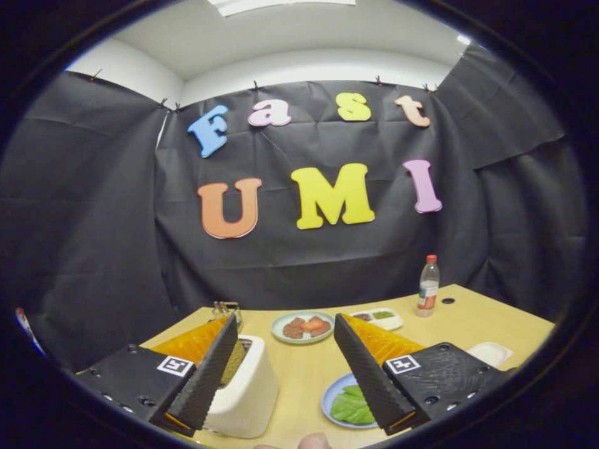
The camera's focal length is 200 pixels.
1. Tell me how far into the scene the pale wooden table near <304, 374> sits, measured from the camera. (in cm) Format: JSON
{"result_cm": 32.0}
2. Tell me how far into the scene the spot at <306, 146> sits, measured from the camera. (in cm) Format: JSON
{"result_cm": 93.8}
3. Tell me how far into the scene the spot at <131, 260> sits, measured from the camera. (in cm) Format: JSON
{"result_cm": 63.8}
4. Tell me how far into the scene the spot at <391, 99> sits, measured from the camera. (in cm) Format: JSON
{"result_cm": 90.9}
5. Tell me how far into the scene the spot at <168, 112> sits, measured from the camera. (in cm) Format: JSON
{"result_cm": 89.4}
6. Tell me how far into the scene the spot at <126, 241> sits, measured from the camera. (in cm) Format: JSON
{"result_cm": 63.4}
